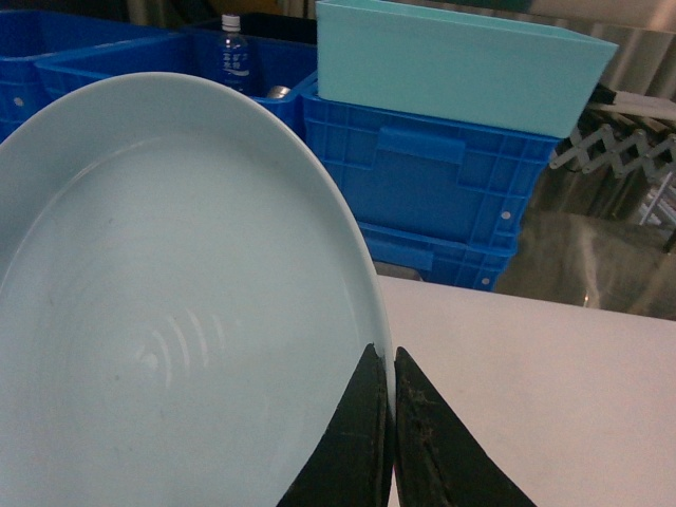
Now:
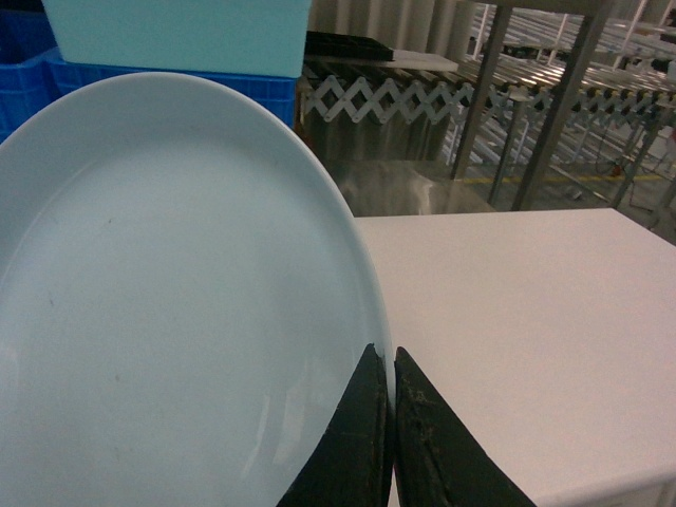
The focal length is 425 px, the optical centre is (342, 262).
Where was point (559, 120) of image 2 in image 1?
out of view
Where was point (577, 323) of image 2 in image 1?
out of view
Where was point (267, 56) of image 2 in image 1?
[536, 110]
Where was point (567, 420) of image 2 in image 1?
out of view
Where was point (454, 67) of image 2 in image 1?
out of view
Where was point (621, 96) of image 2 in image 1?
out of view
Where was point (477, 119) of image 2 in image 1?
out of view
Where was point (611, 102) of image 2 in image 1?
out of view
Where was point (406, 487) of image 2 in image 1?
on the gripper
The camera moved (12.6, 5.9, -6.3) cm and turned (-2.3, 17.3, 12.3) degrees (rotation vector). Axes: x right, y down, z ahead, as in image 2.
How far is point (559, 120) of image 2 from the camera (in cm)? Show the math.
Same point in image 1: out of view, so can't triangulate
Estimated depth ~ 112.1 cm
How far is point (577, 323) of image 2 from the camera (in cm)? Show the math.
Same point in image 1: out of view, so can't triangulate
Estimated depth ~ 56.0 cm
